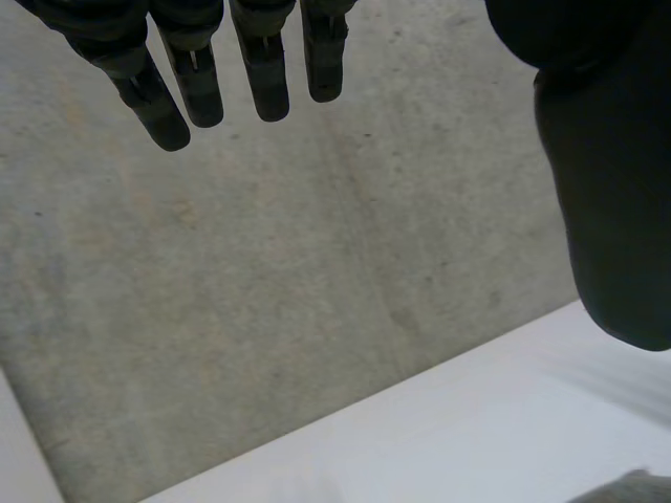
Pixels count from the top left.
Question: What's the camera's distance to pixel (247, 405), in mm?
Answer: I'd say 678 millimeters.

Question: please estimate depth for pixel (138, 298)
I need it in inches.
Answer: It's about 25.0 inches away.

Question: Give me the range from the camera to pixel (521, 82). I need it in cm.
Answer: Roughly 76.0 centimeters.

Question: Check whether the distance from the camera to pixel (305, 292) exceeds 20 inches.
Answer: Yes.

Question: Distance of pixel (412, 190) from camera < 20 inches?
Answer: No.

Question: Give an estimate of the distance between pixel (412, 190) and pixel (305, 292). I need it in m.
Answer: Looks like 0.259 meters.

